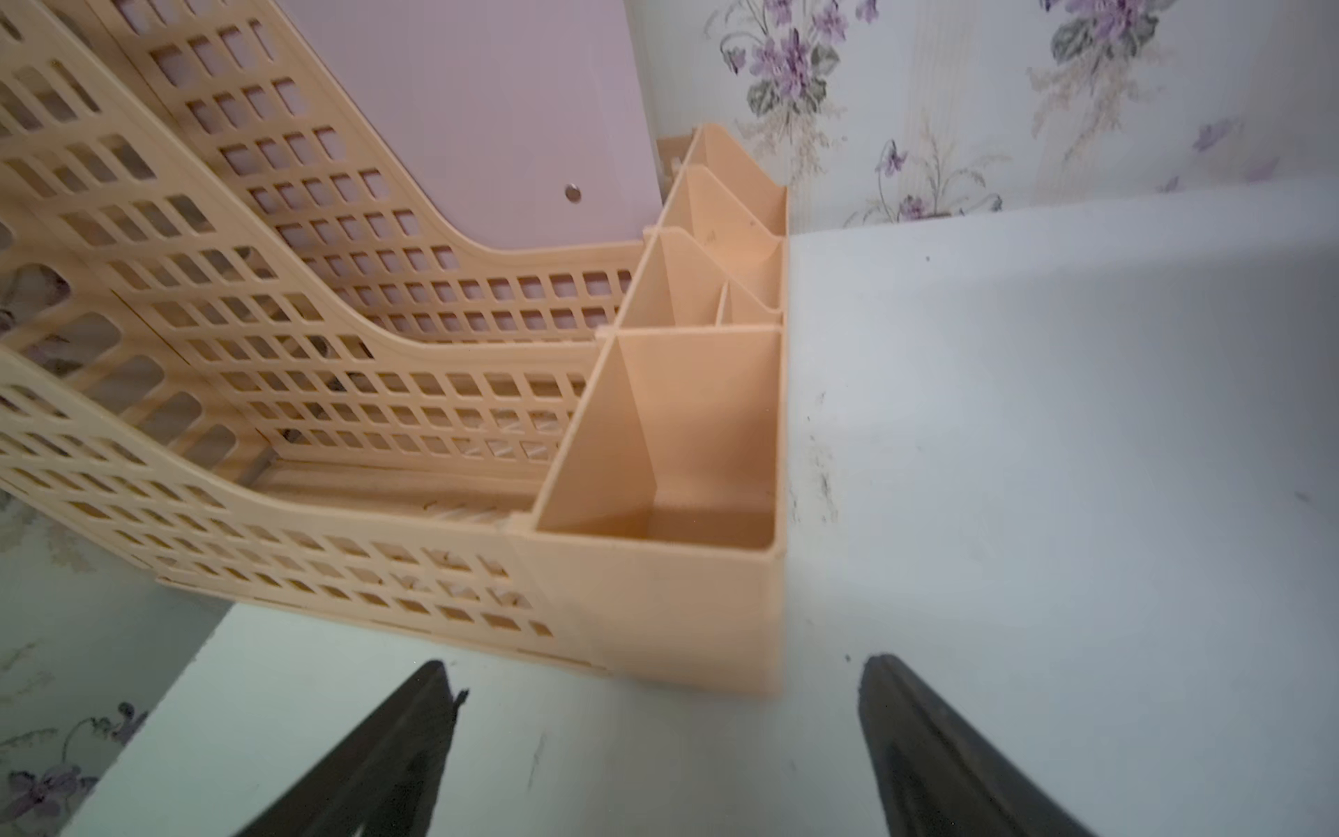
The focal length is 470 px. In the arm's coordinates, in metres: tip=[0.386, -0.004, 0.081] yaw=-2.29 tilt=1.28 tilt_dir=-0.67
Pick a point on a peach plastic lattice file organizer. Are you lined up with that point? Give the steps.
Peach plastic lattice file organizer: pixel (234, 489)
Where the gripper would land if lowered straight down: (706, 777)
Offset right in the picture ≈ -0.135 m
Offset up in the picture ≈ 0.057 m
Picture right, in the arm's axes = (cos(yaw), sin(yaw)) = (cos(-2.29), sin(-2.29)) = (-0.659, -0.752)
Picture up, in the arm's axes = (-sin(yaw), cos(yaw)) = (0.752, -0.659)
Move = offset right * picture right + offset up * picture up = -0.135 * (-0.659, -0.752) + 0.057 * (0.752, -0.659) = (0.132, 0.064) m
New position = tip + move = (0.386, -0.004) + (0.132, 0.064) = (0.518, 0.060) m
Length of the move = sqrt(0.132^2 + 0.064^2) = 0.147 m
Lined up (within 0.02 m)? 0.147 >= 0.02, so no
